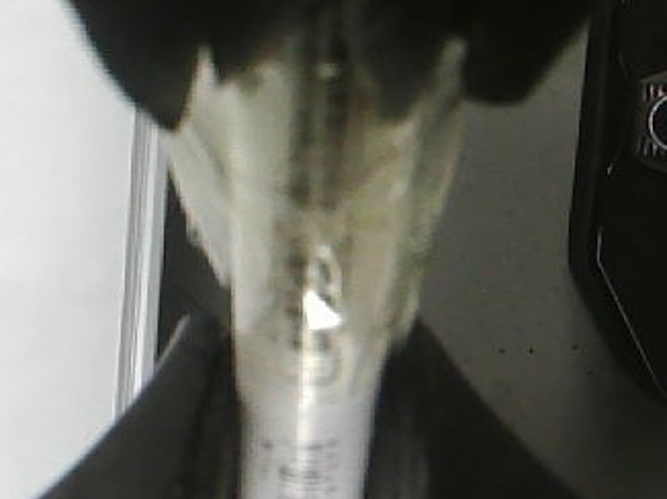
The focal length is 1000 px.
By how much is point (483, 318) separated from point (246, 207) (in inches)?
39.27

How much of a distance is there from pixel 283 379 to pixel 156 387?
14 mm

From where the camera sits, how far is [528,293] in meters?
1.05

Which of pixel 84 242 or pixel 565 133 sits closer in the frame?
pixel 84 242

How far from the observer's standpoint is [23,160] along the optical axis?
357 mm

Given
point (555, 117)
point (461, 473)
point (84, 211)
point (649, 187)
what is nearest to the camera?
point (461, 473)

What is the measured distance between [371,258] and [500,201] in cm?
97.1

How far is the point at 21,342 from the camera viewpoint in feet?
1.22

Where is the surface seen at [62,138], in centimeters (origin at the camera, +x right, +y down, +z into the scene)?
(-10.1, -4.1, 36.9)

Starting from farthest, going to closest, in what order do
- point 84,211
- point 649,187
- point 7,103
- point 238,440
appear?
1. point 649,187
2. point 84,211
3. point 7,103
4. point 238,440

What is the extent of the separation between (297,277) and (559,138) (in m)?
0.97

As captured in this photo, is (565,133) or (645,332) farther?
(565,133)

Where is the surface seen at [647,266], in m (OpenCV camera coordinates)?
(0.275, 0.014, 0.893)

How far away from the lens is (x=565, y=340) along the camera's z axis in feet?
3.44

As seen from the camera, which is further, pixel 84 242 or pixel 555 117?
pixel 555 117

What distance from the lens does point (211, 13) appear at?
0.07 m

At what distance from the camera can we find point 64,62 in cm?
36.4

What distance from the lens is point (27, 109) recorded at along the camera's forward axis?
35.5 centimetres

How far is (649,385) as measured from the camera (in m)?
0.99

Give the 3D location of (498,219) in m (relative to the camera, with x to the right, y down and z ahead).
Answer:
(0.171, -0.031, 1.044)

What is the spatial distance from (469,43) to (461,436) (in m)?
0.04

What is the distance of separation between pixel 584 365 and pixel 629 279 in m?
0.17

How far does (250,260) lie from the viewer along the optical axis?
86 millimetres
